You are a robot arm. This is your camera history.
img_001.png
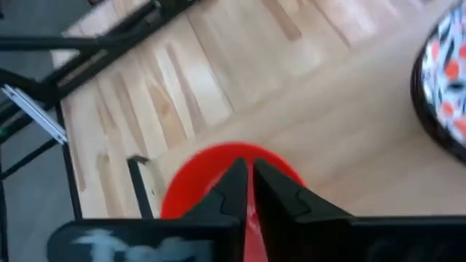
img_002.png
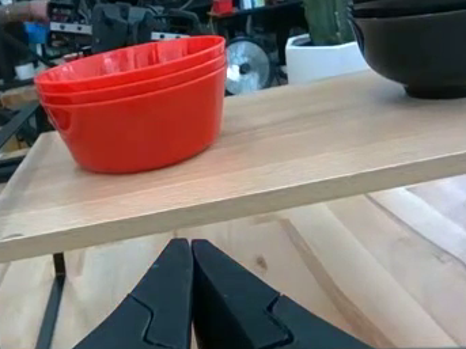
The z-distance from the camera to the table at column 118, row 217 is 20.3 cm.
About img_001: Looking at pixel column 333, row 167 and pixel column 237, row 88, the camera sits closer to pixel column 333, row 167.
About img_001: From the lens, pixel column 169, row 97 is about 46.1 cm away.
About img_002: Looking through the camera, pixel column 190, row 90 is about 24.4 cm away.
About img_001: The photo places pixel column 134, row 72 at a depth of 50.4 cm.
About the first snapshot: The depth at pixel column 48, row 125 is 51.8 cm.
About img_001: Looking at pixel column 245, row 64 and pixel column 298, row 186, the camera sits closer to pixel column 298, row 186.
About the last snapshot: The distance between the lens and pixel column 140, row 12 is 52.0 cm.
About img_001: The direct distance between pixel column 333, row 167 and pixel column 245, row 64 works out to 27.1 cm.
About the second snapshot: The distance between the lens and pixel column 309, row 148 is 25.4 cm.
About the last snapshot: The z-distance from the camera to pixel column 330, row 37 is 62.0 cm.
